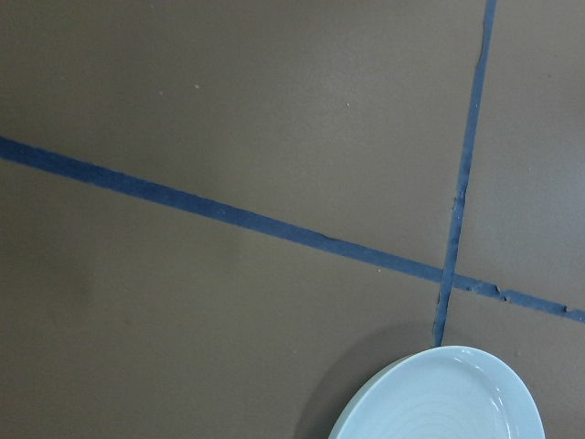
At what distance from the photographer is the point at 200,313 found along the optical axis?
0.23 m

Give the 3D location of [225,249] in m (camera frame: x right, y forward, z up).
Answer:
(-0.037, 0.235, -0.015)

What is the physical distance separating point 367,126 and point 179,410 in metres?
0.20

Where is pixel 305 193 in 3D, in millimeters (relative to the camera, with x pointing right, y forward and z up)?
(8, 257, 17)

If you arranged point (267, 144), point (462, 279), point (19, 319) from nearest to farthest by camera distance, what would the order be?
1. point (19, 319)
2. point (267, 144)
3. point (462, 279)

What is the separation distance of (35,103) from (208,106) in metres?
0.08

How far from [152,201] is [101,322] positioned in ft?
0.21

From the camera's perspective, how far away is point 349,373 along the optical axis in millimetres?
263

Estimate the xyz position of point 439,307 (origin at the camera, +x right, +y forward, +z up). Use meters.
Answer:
(0.101, 0.293, -0.059)

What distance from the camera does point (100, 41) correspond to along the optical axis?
0.705 feet

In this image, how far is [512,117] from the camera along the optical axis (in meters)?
0.33

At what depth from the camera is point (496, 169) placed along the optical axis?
0.32 m

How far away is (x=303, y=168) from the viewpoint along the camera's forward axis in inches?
10.12

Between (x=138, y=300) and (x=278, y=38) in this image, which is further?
(x=278, y=38)

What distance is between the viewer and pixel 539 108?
342 mm

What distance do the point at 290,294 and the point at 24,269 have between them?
13.6 cm

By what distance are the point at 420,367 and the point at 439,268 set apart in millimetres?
68

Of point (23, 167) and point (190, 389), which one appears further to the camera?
point (190, 389)

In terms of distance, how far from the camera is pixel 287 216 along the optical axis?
0.25m

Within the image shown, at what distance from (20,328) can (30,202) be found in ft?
0.19

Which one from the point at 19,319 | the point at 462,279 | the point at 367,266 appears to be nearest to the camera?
the point at 19,319

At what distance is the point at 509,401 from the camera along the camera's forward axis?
304 mm
